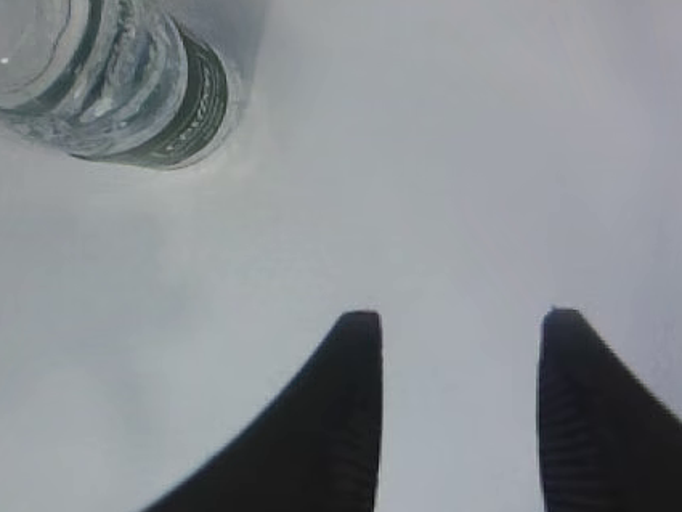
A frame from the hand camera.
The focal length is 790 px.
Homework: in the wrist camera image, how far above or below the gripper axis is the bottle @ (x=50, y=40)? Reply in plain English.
2.5 centimeters up in the wrist view.
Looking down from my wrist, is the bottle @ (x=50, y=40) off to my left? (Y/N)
Y
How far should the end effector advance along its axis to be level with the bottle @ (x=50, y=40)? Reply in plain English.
Still 11.2 centimeters.
